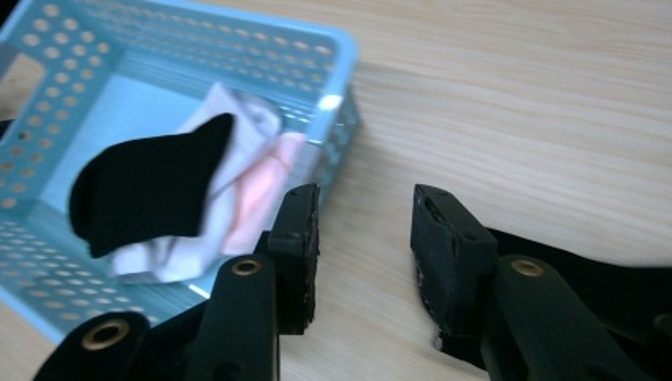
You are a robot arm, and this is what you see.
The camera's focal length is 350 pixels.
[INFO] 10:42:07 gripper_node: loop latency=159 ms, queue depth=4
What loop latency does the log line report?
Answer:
The log line reports a loop latency of 159 ms.
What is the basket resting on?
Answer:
The basket is resting on a pale surface with a wood grain.
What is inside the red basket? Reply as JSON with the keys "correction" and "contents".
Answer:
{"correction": "The basket is light blue, not red.", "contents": ["black sock", "white cloth item", "pink cloth item"]}
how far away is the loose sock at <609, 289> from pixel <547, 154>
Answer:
0.085 m.
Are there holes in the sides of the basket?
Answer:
Yes, many small holes.
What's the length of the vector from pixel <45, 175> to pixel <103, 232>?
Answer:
0.125 m.
